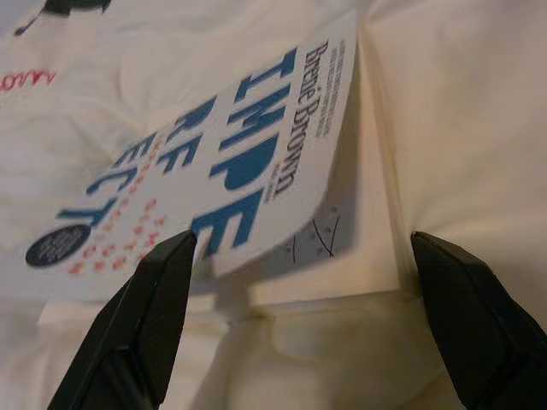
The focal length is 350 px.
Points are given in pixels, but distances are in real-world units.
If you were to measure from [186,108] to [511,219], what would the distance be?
0.599 ft

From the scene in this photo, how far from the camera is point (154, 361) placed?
0.239 ft

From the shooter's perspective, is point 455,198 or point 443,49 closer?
point 455,198

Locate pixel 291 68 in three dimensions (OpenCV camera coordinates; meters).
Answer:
(0.009, -0.066, 0.171)

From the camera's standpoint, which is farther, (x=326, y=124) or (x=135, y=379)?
(x=326, y=124)

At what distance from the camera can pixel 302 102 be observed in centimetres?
14.4

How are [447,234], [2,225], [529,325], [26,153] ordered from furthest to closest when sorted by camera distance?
[26,153]
[2,225]
[447,234]
[529,325]

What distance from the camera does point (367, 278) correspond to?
9.9cm

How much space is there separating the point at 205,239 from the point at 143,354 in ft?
0.19

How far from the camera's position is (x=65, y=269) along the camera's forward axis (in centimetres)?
16.1

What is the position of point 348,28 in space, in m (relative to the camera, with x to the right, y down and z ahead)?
(0.035, -0.080, 0.160)

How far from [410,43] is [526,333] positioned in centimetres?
13.3

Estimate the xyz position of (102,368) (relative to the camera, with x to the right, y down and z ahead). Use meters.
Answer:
(-0.031, 0.030, 0.062)

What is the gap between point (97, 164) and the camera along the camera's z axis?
23.7 centimetres

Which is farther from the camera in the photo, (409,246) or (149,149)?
(149,149)

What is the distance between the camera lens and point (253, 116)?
16.5cm

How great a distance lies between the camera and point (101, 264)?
0.496ft

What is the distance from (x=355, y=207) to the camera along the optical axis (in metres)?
0.11

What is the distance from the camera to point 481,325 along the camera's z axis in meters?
0.07

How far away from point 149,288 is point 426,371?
0.08m

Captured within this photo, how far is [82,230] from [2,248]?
5.2cm

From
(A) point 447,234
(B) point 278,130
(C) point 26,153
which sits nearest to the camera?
(A) point 447,234

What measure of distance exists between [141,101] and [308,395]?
8.77 inches
